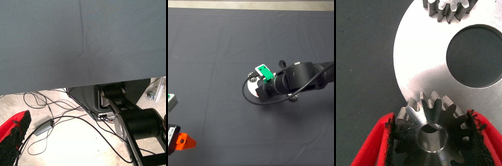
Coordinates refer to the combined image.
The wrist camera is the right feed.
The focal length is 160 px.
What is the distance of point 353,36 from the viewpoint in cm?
13.9

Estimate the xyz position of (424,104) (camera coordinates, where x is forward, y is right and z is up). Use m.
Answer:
(0.086, 0.003, -0.011)

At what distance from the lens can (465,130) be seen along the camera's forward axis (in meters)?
0.086

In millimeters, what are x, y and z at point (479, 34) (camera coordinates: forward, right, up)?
(132, 50, 40)

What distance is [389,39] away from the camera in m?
0.137

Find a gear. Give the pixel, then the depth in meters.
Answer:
(432, 138), 0.096 meters

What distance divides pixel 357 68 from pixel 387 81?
29 millimetres

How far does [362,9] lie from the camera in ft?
0.447

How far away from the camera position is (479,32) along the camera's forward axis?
0.132 meters

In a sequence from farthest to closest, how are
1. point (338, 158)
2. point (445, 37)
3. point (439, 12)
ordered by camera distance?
point (338, 158)
point (445, 37)
point (439, 12)

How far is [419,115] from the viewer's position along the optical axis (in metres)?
0.085

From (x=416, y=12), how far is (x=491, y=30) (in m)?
0.063

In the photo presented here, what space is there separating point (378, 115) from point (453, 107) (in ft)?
0.266

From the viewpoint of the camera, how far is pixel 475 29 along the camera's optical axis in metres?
0.131

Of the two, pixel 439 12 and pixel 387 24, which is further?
pixel 387 24

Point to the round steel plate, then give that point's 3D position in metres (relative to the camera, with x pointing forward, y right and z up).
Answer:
[419, 77], at (0.133, 0.000, 0.005)

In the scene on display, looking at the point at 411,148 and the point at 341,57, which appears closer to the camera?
the point at 411,148

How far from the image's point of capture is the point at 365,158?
2.72 inches

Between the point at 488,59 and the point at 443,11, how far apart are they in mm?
57
